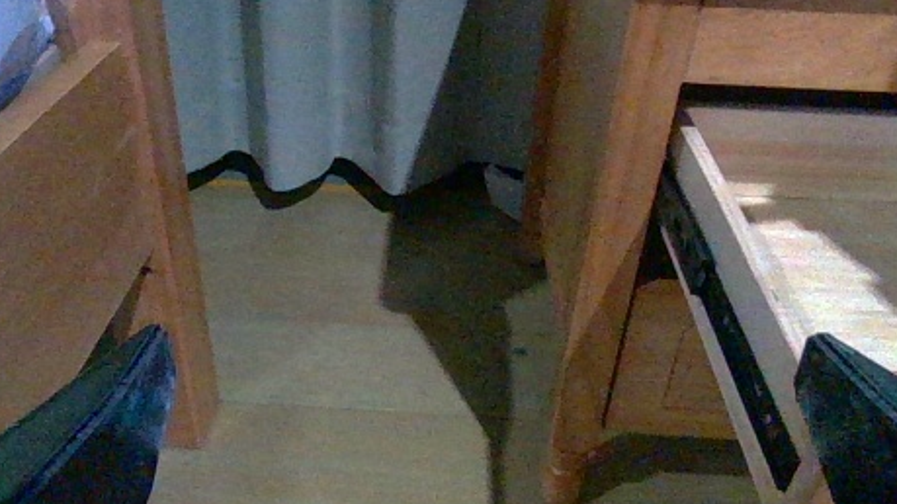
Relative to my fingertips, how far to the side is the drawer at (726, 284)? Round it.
0.14 m right
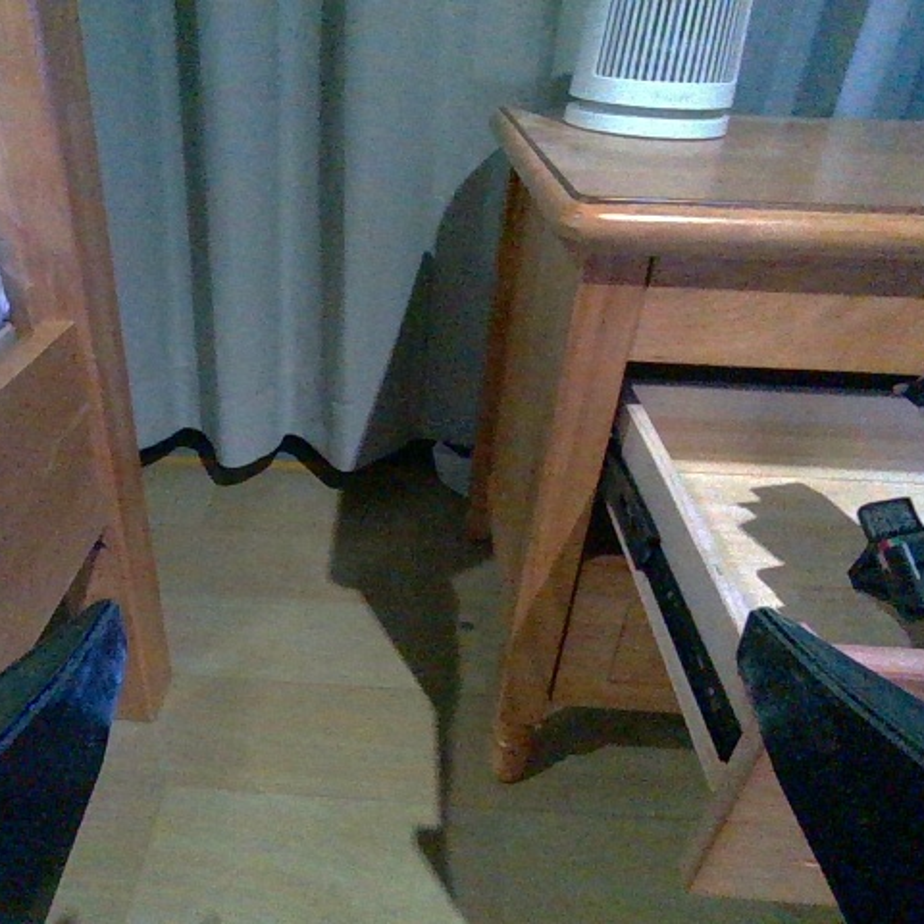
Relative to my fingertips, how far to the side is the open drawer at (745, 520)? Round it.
0.18 m right
